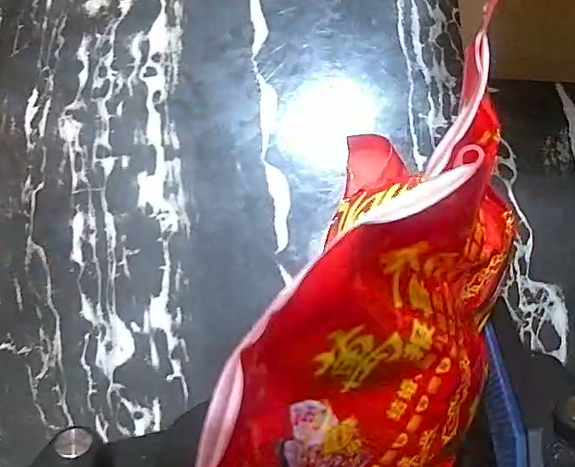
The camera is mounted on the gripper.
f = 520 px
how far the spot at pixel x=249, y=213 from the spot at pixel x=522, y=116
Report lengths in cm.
They're about 9.1 cm apart.
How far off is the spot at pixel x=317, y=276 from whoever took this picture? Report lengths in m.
The depth is 0.069 m.
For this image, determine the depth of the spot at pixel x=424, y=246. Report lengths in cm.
Depth: 7.6 cm.
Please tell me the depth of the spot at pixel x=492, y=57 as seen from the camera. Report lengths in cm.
Maybe 14.0 cm.
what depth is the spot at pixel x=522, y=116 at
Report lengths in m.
Depth: 0.151 m.
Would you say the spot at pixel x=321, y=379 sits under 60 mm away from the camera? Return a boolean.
false
